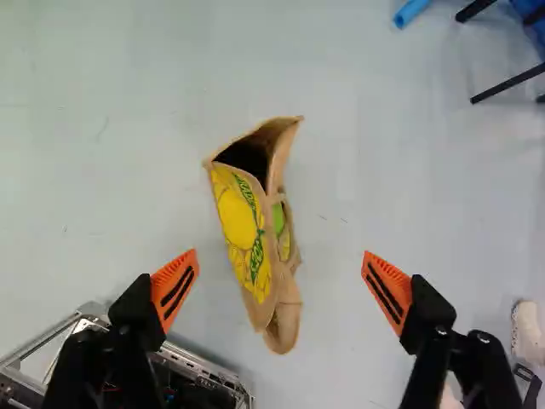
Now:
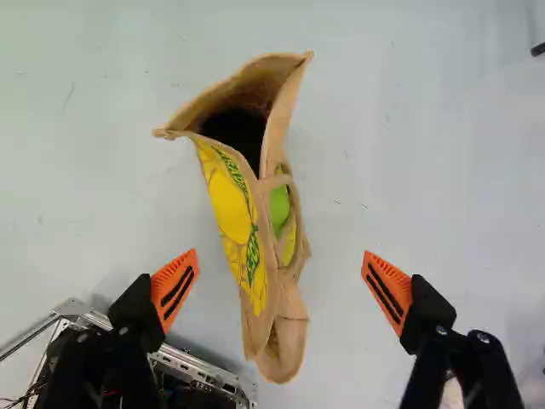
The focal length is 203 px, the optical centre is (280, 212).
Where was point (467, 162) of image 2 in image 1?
[425, 185]
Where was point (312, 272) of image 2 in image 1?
[303, 277]
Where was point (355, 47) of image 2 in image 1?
[333, 98]
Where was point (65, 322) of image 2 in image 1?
[85, 322]
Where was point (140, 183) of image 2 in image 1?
[159, 200]
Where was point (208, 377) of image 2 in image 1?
[211, 375]
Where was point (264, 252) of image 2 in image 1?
[269, 249]
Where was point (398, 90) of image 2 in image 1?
[367, 130]
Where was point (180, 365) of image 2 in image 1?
[186, 363]
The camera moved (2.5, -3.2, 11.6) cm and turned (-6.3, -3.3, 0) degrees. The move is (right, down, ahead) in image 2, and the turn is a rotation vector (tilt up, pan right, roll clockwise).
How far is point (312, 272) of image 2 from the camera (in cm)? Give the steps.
Same point in image 1: (303, 277)
Lens distortion: small
With the camera's turn undone = (303, 277) rotated by (6.3, 3.3, 0) degrees = (314, 254)
Parallax in y = 254 - 272 = -18 px
Pixels from centre = 254 - 212 = 42 px
Depth = (focal length * move down - pixels from centre * move ahead) / parallax = (203 * (-3.2) - 42 * 11.6) / (-18) = (-649.6 - 487.2) / (-18) = -1136.8 / (-18) = 63.2 cm
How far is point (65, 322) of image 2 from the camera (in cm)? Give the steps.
Same point in image 1: (85, 322)
Lens distortion: too large to triangulate
Estimated depth: about 47.3 cm
